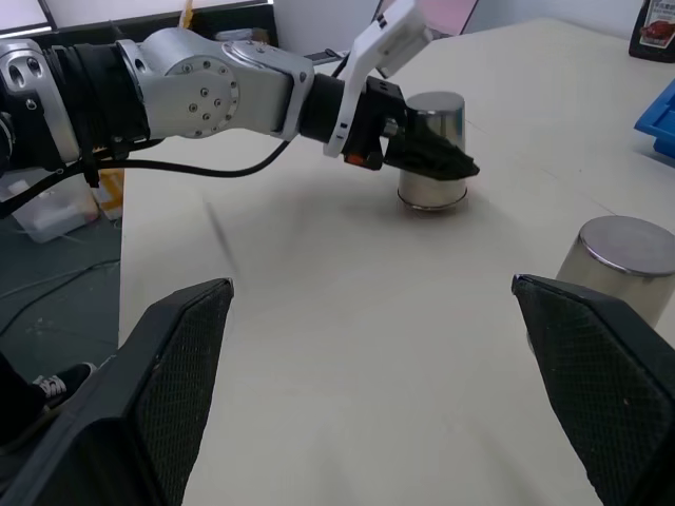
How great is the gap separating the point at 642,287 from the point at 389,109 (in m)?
0.197

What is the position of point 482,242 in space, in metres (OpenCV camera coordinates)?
(0.119, -0.008, 0.328)

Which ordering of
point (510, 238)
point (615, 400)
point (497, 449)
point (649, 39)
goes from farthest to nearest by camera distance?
point (649, 39), point (510, 238), point (497, 449), point (615, 400)

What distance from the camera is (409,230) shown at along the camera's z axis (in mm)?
343

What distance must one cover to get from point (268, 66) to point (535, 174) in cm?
27.0

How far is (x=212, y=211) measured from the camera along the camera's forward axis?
1.266 feet

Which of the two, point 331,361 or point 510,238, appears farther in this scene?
point 510,238

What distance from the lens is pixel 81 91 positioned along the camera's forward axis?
23.8 cm

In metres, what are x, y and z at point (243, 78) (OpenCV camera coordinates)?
(-0.059, -0.116, 0.275)

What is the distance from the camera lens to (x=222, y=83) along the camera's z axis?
0.875 ft

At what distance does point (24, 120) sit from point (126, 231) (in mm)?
158

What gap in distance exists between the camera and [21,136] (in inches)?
9.03

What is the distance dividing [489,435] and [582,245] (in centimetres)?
10.8

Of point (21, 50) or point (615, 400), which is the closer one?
point (615, 400)

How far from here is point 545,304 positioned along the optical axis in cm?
9.0

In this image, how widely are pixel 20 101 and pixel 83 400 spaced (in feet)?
0.772

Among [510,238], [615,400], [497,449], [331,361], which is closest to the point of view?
[615,400]

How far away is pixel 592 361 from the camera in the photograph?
73 mm

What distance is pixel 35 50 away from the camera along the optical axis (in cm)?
22.7

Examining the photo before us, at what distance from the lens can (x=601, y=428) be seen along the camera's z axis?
7.0 cm

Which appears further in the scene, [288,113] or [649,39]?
[649,39]

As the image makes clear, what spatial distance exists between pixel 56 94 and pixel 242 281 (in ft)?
0.534

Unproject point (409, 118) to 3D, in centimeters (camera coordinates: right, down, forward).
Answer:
(5.9, -10.3, 31.7)
